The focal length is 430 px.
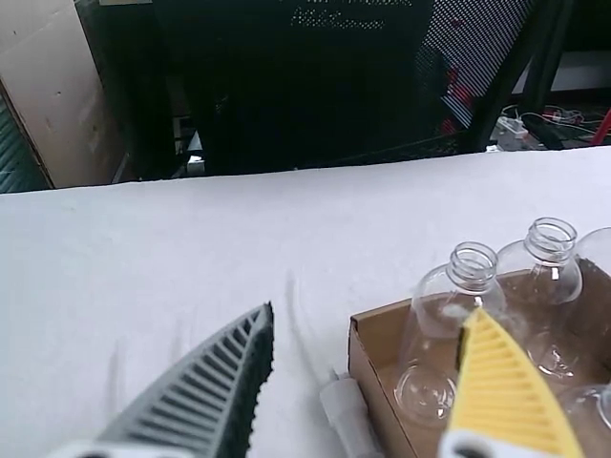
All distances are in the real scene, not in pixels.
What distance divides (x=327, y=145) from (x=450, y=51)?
0.708ft

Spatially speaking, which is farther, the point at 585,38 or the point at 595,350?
the point at 585,38

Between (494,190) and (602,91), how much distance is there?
2.253 meters

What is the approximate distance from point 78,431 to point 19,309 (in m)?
0.135

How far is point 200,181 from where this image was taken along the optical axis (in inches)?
18.95

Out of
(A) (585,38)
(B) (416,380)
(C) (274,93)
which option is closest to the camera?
(B) (416,380)

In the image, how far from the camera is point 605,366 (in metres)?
0.283

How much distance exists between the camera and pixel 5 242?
1.362ft

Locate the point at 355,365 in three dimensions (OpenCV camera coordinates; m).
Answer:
(0.029, 0.081, 0.257)

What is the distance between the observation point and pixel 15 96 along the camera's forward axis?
109.1 cm

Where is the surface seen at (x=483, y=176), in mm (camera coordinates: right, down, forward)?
(183, -55, 449)

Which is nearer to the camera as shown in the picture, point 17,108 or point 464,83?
point 464,83

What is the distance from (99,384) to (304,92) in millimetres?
451

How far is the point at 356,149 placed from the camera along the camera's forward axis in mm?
692

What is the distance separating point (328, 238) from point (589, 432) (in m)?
0.230

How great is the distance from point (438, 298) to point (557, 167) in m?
0.333

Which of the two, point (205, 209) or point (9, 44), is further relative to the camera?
point (9, 44)

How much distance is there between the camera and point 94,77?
1.443 m

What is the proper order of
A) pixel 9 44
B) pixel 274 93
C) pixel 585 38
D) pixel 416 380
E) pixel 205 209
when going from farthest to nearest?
pixel 585 38 → pixel 9 44 → pixel 274 93 → pixel 205 209 → pixel 416 380

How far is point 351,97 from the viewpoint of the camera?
623 mm

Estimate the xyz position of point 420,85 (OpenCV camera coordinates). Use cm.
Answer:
(16.4, -20.9, 62.2)

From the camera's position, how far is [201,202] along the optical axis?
450 millimetres

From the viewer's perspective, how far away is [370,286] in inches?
13.43
